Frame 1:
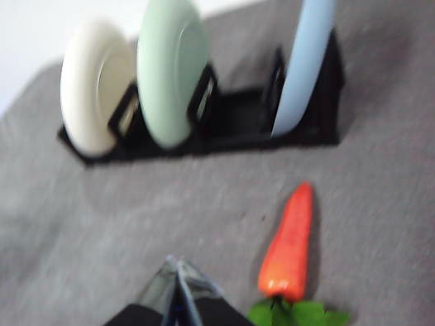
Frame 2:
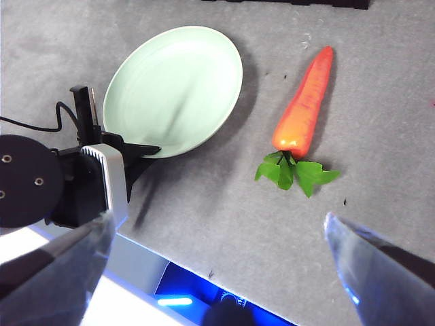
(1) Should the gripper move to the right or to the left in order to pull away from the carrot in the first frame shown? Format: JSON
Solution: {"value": "left"}
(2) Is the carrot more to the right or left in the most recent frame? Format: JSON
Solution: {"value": "right"}
